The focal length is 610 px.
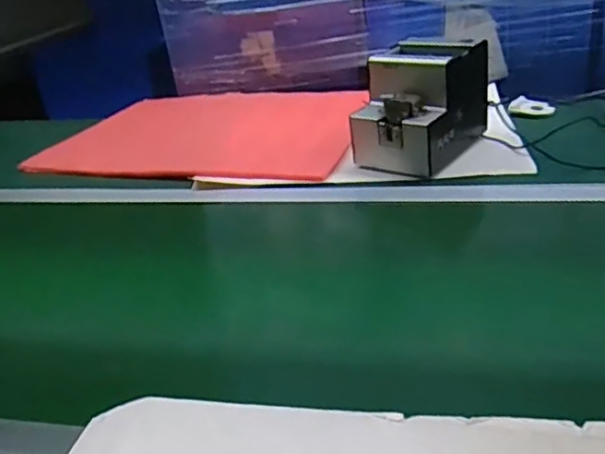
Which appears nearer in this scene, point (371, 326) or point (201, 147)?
point (201, 147)

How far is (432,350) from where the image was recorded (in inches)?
49.85

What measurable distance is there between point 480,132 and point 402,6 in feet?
1.125

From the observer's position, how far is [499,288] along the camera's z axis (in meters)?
1.212

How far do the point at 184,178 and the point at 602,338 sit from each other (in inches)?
32.29

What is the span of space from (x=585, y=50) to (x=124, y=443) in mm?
1040

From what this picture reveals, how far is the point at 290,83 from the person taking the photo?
4.085ft

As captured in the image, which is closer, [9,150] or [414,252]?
[9,150]

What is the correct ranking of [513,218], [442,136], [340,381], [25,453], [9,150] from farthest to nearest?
1. [340,381]
2. [513,218]
3. [9,150]
4. [442,136]
5. [25,453]

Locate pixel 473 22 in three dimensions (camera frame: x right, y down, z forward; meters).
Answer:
(0.312, -0.372, 1.121)

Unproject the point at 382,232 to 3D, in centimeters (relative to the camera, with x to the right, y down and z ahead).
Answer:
(16.6, 1.1, 127.6)

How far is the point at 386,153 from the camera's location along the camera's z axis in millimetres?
849

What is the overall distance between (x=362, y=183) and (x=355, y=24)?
0.435 m

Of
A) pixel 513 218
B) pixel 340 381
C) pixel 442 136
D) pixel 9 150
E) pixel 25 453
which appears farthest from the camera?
pixel 340 381

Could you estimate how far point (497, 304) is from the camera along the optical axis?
3.990 feet

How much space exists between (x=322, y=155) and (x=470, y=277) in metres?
0.423

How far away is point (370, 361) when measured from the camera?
1.306 meters

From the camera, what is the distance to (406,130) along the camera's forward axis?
81.6 cm

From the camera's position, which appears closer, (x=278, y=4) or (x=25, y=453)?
(x=25, y=453)

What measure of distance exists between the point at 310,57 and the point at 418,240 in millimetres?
426

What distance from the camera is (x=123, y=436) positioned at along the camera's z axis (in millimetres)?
465

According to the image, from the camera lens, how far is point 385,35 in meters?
1.163

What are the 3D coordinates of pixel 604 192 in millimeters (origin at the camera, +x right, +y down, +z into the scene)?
(370, -42, 753)
